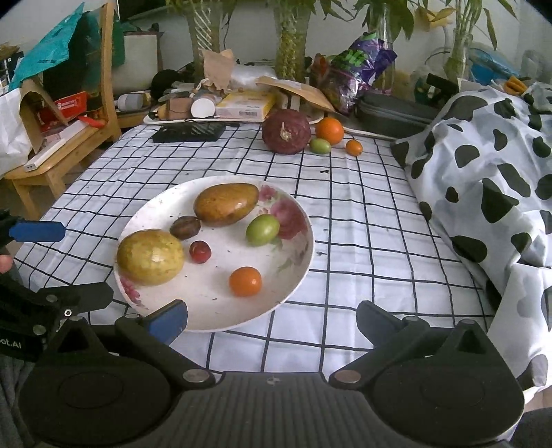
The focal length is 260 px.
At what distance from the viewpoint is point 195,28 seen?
0.47 metres

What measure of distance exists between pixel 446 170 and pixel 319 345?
0.31m

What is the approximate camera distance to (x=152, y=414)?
3.7 cm

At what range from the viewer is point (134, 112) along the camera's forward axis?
84.9 cm

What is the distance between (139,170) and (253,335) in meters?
0.34

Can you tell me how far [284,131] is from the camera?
1.199 ft

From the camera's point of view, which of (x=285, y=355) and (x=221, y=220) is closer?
(x=285, y=355)

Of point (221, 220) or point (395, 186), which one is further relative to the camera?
point (395, 186)

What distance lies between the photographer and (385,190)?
35.1 cm

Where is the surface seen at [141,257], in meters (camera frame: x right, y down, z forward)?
(-0.110, 0.015, 0.197)

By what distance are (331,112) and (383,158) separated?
0.18 meters

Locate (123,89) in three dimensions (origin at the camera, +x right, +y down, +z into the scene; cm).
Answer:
(-63.5, -63.7, 81.9)

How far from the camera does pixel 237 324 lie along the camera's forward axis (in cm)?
18.1

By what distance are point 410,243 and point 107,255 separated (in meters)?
0.36

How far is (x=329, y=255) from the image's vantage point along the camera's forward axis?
26.7 cm

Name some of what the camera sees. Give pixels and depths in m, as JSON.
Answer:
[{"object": "white floral plate", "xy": [297, 272], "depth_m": 0.228}, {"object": "cluttered tray", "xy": [206, 107], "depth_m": 0.487}, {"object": "dark red fruit", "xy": [286, 131], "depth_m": 0.366}, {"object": "oval brown fruit", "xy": [225, 204], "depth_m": 0.267}, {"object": "green fruit", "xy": [319, 146], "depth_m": 0.403}, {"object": "round yellow-brown fruit", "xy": [150, 256], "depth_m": 0.200}]

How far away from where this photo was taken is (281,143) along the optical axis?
378mm

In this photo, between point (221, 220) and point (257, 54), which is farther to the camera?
point (257, 54)
